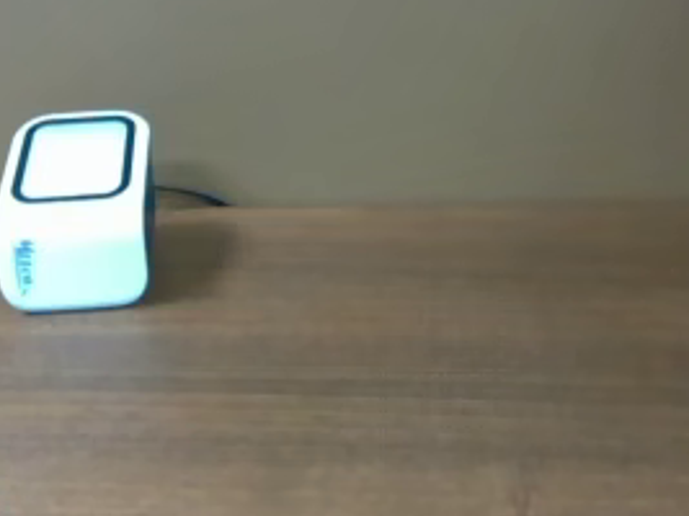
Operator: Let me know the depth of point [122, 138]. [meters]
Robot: 0.542
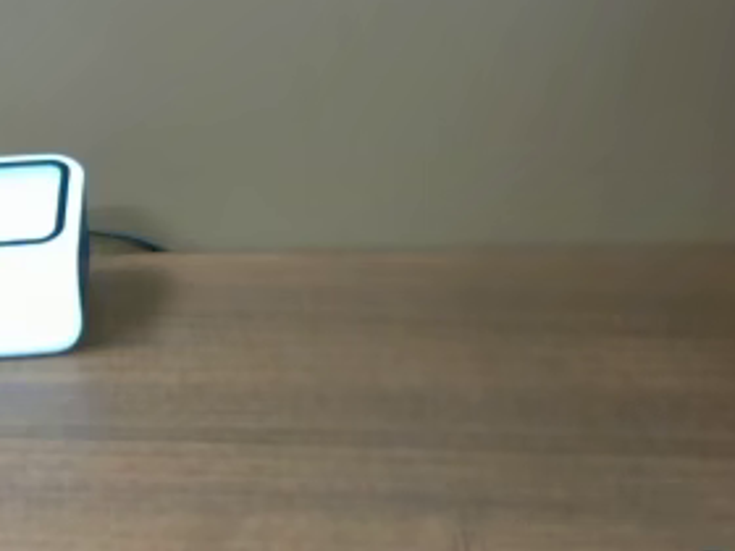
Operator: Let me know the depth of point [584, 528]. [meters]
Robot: 0.377
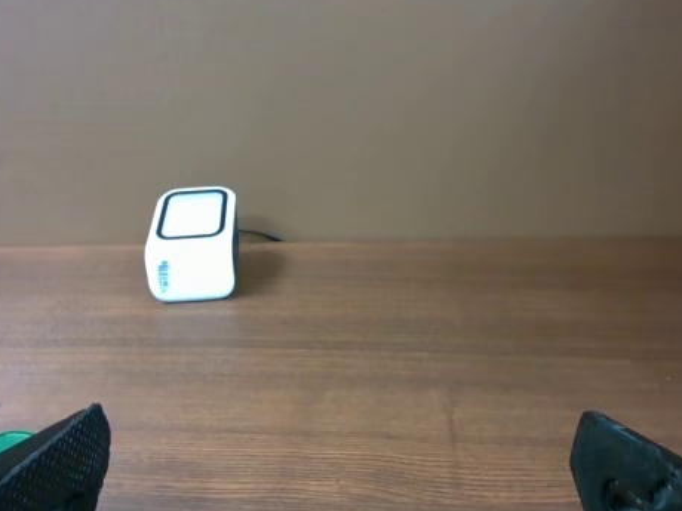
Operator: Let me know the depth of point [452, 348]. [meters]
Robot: 0.420
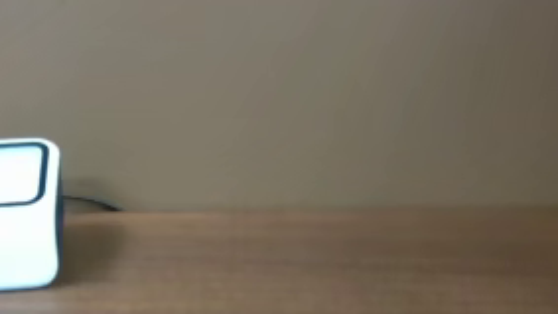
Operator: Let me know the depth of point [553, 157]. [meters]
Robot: 0.641
